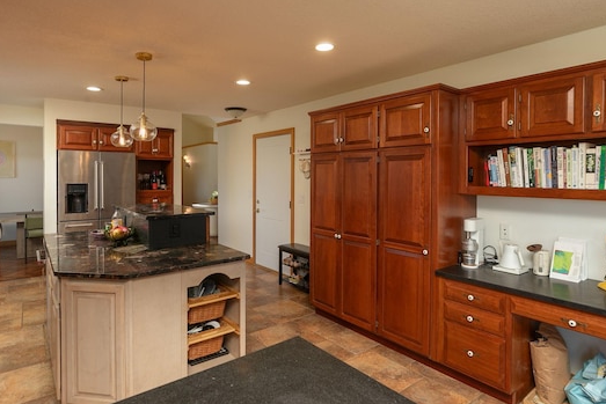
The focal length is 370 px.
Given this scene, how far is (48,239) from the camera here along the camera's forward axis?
10.4 ft

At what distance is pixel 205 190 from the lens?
912 cm

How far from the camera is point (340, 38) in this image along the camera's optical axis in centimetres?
273

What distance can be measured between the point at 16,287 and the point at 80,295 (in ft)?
11.5

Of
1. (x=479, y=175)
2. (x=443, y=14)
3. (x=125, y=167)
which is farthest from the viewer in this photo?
(x=125, y=167)

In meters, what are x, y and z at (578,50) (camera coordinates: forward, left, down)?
(2.70, -1.88, -1.04)

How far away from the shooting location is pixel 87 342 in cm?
211

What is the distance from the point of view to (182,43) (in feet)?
8.95

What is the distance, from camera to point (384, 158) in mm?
3177

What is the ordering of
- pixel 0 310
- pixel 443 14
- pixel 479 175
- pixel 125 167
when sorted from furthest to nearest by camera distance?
pixel 125 167 → pixel 0 310 → pixel 479 175 → pixel 443 14

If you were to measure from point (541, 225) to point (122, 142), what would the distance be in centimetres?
368

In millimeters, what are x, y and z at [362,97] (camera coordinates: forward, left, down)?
(4219, -650, -1169)

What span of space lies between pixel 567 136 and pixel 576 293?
98 cm

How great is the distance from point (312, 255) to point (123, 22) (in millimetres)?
2675

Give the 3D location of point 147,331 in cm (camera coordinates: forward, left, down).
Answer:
(222, 97, 81)

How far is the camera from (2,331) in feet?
10.7

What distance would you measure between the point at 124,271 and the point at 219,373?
1.36m

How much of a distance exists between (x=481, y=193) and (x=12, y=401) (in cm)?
360

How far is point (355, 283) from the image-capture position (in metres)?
3.46

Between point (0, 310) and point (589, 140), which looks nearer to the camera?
point (589, 140)

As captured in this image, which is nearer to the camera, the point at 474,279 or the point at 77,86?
the point at 474,279

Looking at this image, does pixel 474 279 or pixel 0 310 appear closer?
pixel 474 279

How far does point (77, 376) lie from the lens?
83.3 inches
